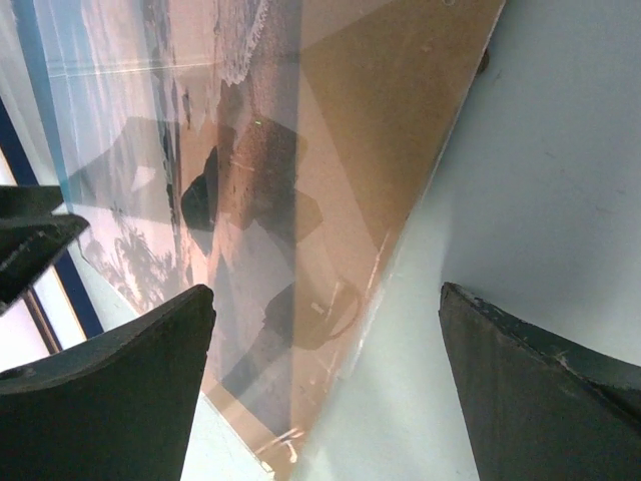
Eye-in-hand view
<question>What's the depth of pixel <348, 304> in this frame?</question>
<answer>18.3 cm</answer>
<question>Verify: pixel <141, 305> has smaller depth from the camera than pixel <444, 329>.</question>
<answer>no</answer>
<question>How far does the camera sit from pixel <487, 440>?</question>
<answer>10.5 cm</answer>
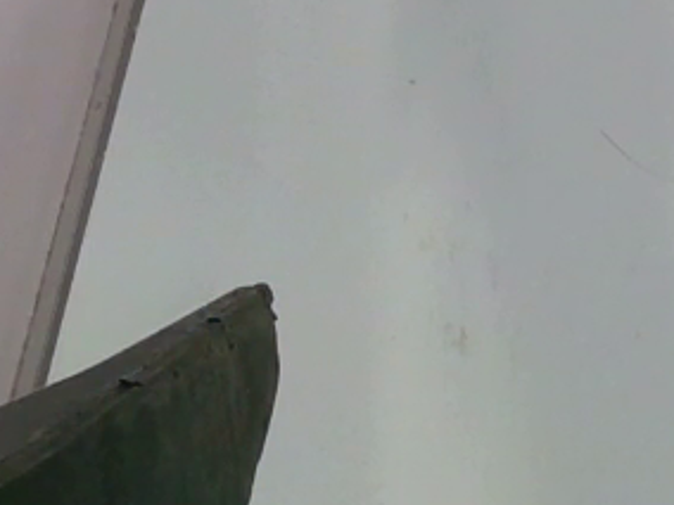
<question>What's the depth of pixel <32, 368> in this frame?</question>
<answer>50.2 cm</answer>
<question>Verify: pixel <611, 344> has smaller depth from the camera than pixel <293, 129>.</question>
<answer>yes</answer>
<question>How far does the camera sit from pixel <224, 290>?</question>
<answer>44.7 cm</answer>
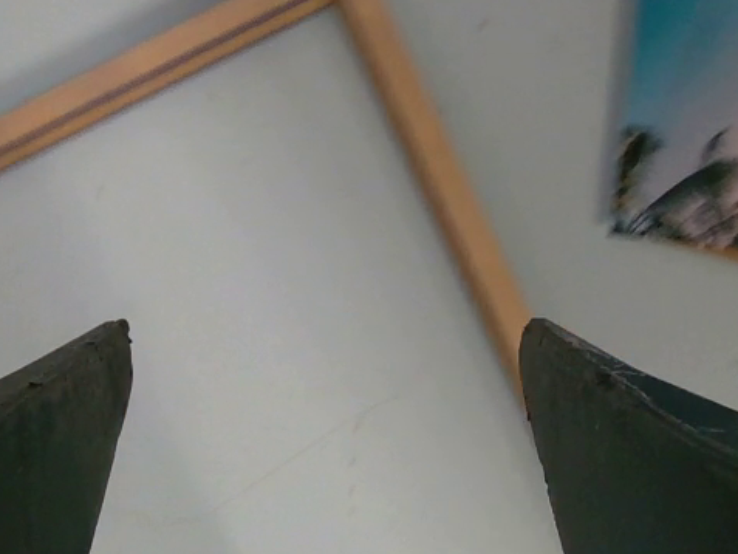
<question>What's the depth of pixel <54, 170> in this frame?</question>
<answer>34.3 cm</answer>
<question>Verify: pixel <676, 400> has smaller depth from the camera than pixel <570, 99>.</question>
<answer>yes</answer>
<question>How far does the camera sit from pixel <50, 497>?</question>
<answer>10.5 cm</answer>
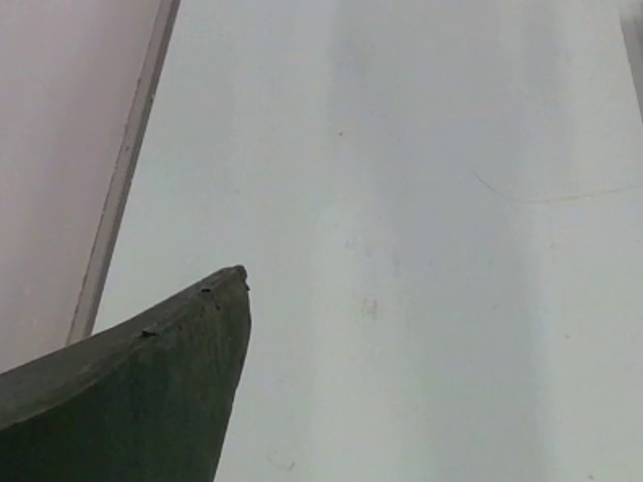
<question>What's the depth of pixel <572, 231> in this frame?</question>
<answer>38.7 cm</answer>
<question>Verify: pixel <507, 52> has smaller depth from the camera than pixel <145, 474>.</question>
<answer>no</answer>
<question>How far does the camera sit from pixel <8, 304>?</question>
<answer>46.6 cm</answer>
